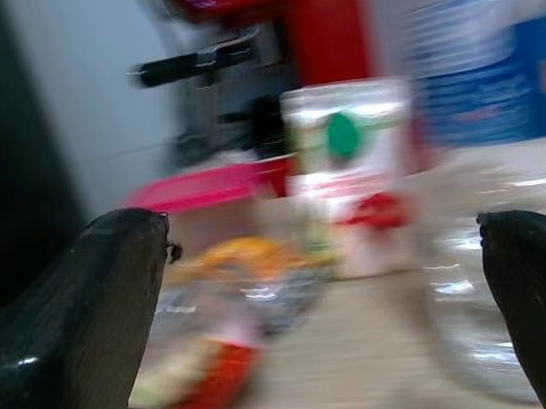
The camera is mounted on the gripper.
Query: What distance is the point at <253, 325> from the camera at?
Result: around 0.232m
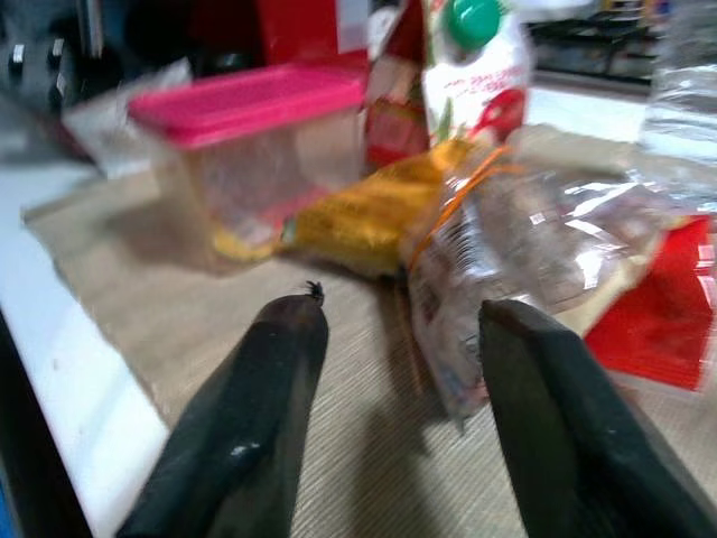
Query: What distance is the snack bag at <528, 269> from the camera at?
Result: around 0.124m
